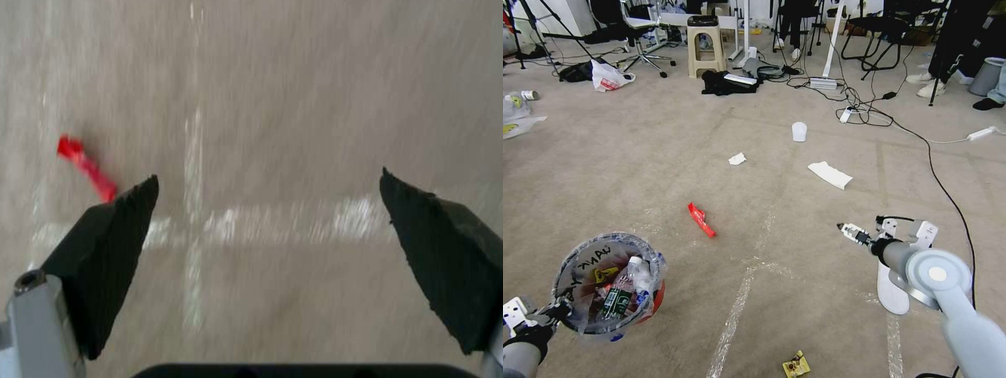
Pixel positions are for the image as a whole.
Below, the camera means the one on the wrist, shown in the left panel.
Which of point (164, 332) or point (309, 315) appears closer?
point (309, 315)

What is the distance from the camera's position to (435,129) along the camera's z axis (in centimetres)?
34.1

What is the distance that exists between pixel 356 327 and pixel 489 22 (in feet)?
1.065

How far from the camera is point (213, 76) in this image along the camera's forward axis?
523 millimetres

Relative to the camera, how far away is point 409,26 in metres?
0.367

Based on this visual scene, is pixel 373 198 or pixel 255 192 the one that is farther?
pixel 255 192

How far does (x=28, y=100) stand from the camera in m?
0.897

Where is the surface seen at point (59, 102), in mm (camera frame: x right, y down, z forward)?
(-569, -193, 800)

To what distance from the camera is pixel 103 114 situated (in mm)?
685

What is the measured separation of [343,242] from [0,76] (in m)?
1.313

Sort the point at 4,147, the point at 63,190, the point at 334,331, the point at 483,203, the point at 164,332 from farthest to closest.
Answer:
1. the point at 4,147
2. the point at 63,190
3. the point at 164,332
4. the point at 334,331
5. the point at 483,203

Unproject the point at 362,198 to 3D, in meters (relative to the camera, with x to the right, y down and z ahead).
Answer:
(0.154, 0.010, 0.376)

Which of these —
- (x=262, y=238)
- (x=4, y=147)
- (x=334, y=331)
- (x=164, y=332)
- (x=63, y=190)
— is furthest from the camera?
(x=4, y=147)

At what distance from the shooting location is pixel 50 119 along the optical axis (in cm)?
81.6

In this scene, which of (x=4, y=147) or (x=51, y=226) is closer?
(x=51, y=226)

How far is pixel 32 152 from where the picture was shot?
2.804 feet

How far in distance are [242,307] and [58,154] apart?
0.653 m

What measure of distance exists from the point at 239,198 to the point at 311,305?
0.568 ft

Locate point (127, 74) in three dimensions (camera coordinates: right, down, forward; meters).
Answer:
(-0.299, -0.208, 0.654)

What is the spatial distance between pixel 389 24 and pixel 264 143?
0.726 feet

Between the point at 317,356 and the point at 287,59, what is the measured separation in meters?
0.346

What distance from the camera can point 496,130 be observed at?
1.027ft

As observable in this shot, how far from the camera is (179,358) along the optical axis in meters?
0.499
